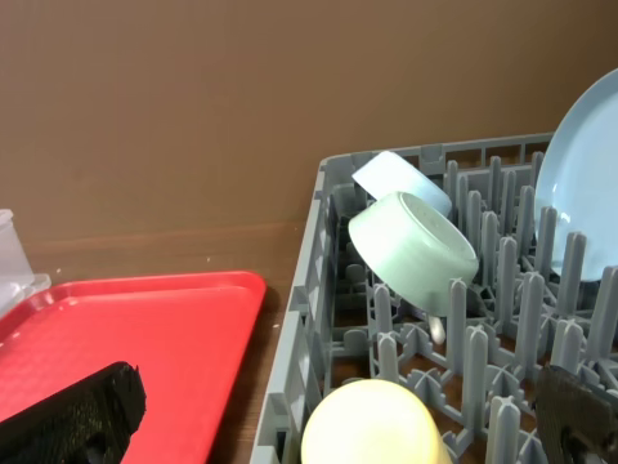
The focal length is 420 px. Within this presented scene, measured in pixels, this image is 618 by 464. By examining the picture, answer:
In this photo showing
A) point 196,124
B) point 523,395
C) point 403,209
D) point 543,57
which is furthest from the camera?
point 196,124

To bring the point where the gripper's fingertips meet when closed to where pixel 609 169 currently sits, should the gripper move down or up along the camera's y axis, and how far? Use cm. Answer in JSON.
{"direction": "up", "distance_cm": 9.1}

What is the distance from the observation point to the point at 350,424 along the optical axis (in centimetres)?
17.8

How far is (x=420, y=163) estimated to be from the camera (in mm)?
551

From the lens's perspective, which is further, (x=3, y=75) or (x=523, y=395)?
(x=3, y=75)

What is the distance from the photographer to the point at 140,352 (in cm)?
41.3

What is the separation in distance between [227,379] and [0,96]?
55.2cm

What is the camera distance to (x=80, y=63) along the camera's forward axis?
1.895 ft

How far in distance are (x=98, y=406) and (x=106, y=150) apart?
623mm

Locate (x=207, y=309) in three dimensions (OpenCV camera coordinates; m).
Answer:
(-0.109, 0.084, 0.461)

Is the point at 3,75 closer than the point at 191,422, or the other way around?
the point at 191,422

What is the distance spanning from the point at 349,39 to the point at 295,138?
0.146 meters

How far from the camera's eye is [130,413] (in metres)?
0.093

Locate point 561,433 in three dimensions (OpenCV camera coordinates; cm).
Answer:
(5.1, 4.1, 8.0)

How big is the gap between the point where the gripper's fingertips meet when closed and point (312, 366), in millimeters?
195

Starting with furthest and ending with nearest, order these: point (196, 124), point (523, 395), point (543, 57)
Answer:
point (196, 124) → point (543, 57) → point (523, 395)

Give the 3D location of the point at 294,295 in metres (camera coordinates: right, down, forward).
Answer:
(-0.009, 0.043, 0.285)

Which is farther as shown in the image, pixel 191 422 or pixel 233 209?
pixel 233 209

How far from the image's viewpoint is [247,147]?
597mm

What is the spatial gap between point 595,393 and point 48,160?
0.739 meters

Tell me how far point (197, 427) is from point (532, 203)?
36.6cm

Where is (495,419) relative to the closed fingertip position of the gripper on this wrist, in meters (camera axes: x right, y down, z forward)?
(0.082, 0.054, 0.097)

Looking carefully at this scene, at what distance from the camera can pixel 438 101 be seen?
53.7 cm

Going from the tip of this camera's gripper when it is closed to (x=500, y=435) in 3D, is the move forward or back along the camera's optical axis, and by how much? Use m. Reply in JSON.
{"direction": "forward", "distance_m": 0.098}

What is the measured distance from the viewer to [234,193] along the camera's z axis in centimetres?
63.1

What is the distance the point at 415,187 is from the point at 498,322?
0.484ft

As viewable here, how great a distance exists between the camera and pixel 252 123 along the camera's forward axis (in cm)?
58.0
